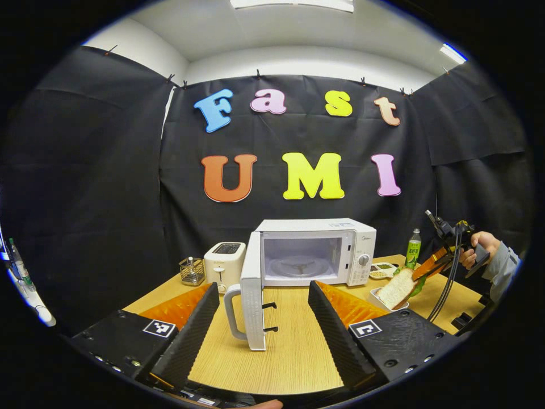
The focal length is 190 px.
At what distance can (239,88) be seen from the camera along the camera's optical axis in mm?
943

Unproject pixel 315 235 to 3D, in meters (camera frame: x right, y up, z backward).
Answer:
(0.129, -0.105, -0.528)

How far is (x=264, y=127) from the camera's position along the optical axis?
3.147ft

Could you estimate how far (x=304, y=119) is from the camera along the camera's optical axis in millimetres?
954

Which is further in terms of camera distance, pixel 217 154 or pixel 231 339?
pixel 217 154

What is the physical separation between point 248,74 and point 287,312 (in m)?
1.47

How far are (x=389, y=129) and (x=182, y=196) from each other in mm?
1331

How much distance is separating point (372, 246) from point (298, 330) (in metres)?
0.36

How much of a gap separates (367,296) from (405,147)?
1.00m

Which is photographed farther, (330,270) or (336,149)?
(336,149)

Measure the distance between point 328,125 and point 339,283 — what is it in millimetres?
942

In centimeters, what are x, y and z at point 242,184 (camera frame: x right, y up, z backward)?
(-16.2, 12.3, -95.4)

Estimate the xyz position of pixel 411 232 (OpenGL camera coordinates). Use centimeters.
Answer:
(87.5, -18.9, -88.3)

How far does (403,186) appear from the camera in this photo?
2.936 ft

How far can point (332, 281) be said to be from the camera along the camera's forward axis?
542mm

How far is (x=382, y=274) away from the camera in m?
0.58

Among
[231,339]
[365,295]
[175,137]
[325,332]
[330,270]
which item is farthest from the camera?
[175,137]

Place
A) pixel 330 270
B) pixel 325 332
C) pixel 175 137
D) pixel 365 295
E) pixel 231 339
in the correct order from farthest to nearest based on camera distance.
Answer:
pixel 175 137 > pixel 330 270 > pixel 365 295 > pixel 231 339 > pixel 325 332

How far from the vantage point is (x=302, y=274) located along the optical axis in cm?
60.1

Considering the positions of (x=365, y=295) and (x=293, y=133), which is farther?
(x=293, y=133)

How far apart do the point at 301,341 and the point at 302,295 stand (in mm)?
229

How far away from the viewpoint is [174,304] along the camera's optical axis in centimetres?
9.1

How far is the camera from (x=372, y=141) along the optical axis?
3.004 feet
